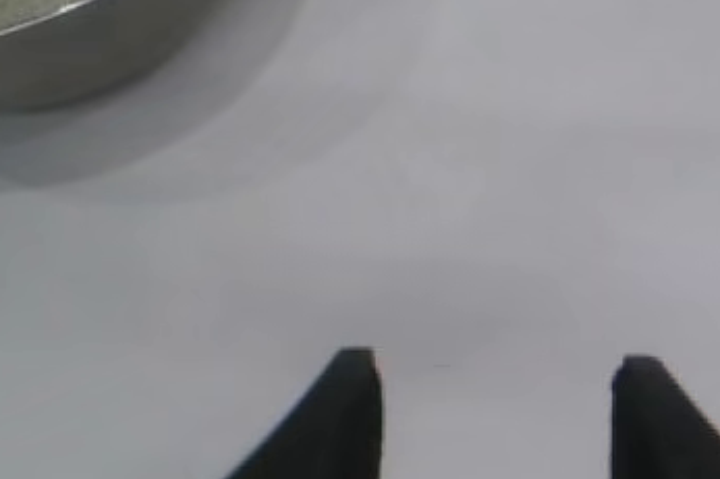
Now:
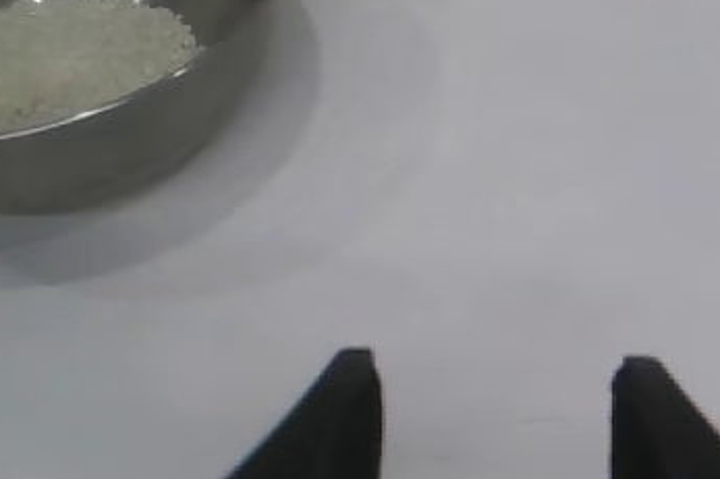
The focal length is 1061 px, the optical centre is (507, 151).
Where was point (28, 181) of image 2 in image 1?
[5, 81]
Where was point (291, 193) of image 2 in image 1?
[286, 82]
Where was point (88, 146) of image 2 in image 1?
[65, 43]
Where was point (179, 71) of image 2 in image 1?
out of view
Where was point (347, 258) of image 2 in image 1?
[349, 149]
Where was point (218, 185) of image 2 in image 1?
[209, 75]
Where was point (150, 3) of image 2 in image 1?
out of view
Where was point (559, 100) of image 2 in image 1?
out of view
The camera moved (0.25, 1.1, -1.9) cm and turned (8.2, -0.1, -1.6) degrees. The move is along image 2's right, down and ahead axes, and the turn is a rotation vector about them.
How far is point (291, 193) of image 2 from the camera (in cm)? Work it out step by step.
In image 1: (286, 82)
Lens distortion: small
Without the rotation = (286, 82) rotated by (-8.2, 0.1, 1.6) degrees = (288, 228)
Shift in y = 228 - 193 = 35 px
Pixels from centre = 228 - 151 = 77 px
Depth = (focal length · move down - pixels from centre · move ahead) / shift = (1061 · 1.1 - 77 · (-1.9)) / 35 = (1167.1 - (-146.3)) / 35 = 1313.4 / 35 = 37.5 cm
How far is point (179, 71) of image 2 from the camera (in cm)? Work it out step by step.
In image 1: out of view, so can't triangulate
Depth by eye ≈ 31.6 cm
